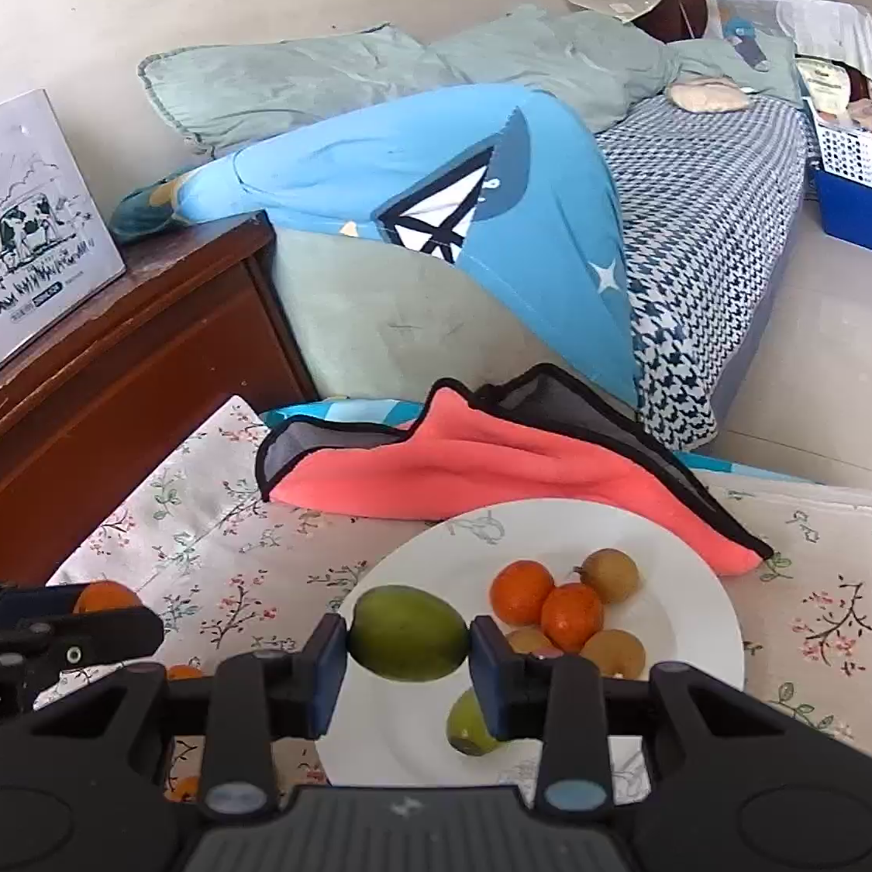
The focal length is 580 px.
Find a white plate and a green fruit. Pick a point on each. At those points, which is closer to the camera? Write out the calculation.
White plate: pixel (388, 728), depth ≈ 25.3 cm
Green fruit: pixel (405, 634), depth ≈ 13.6 cm
Comparison: 13.6 < 25.3
Closer: green fruit
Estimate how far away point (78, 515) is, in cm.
40.3
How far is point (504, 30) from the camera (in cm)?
94.0
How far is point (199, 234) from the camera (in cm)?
45.9
